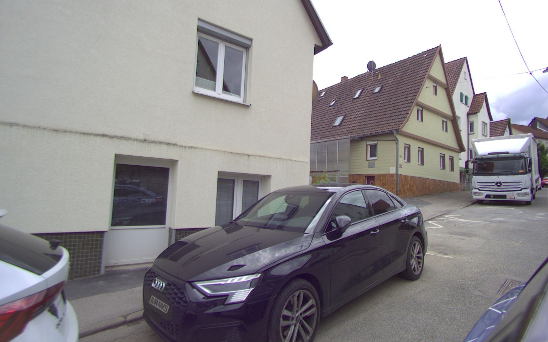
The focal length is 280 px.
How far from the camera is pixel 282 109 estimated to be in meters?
6.46

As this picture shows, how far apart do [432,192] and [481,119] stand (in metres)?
15.8

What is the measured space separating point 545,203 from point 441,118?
9.16 meters

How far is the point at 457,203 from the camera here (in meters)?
14.2

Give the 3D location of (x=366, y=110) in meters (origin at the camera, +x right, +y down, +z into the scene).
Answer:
(7.19, -4.16, 21.19)

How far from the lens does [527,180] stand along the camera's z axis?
13289mm

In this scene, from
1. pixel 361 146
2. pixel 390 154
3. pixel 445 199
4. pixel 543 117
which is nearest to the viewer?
pixel 445 199

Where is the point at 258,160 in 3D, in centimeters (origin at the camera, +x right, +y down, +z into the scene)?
(-26, -16, 598)

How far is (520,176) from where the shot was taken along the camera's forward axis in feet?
44.1

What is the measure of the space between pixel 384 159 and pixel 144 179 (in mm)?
16146

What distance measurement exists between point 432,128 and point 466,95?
13863 millimetres

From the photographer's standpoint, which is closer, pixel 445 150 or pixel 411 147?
pixel 411 147

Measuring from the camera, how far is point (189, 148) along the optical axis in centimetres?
517

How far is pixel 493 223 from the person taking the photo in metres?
8.57

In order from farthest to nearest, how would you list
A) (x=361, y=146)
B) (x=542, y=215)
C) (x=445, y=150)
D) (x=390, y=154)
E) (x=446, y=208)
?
(x=445, y=150), (x=361, y=146), (x=390, y=154), (x=446, y=208), (x=542, y=215)

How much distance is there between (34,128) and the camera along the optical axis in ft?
13.1

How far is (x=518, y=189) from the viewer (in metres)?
13.7

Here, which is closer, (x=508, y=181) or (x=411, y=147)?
(x=508, y=181)

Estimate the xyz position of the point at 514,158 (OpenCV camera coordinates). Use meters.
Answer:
(12.72, -0.45, 14.75)

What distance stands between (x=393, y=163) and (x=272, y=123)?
14.3m

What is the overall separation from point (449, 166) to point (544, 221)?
13864mm

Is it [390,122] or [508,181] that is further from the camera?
[390,122]

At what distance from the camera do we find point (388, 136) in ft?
59.1
